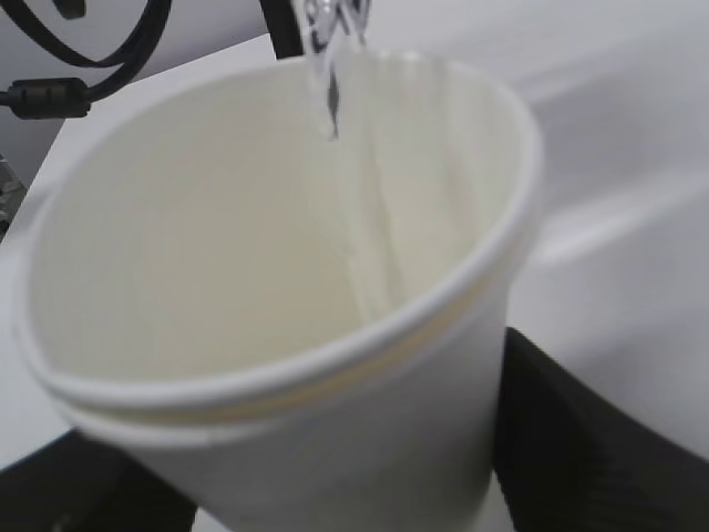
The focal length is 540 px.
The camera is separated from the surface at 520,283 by 8.7 in.
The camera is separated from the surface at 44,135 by 26.5 in.
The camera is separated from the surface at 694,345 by 7.0 in.
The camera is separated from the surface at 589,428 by 2.9 in.
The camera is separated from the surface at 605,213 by 9.5 in.
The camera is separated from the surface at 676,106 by 11.6 in.
